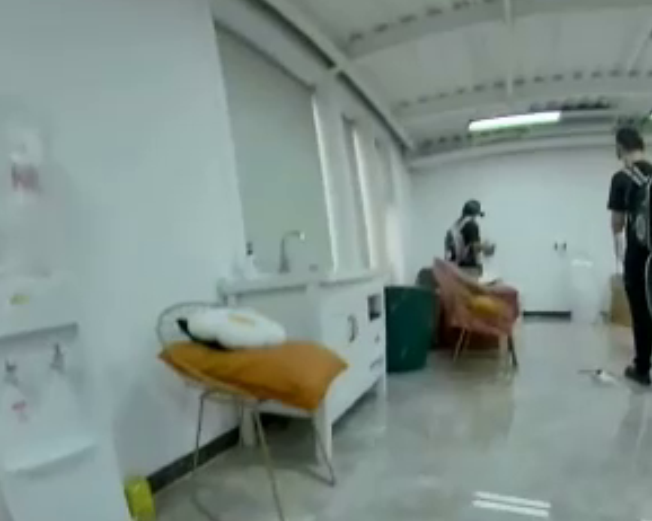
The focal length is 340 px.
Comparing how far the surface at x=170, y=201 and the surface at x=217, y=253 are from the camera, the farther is the surface at x=217, y=253.
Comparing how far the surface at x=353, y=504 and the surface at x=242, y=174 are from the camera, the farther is the surface at x=242, y=174.
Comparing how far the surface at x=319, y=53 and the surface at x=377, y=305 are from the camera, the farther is the surface at x=319, y=53.
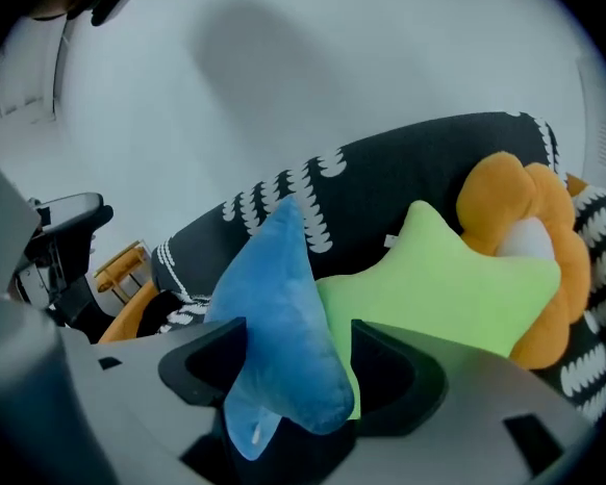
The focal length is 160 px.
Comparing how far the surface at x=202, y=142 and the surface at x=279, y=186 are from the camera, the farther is the surface at x=202, y=142.
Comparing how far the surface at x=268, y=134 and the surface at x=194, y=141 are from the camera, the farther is the surface at x=194, y=141.
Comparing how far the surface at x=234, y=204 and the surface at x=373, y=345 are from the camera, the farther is the surface at x=234, y=204.
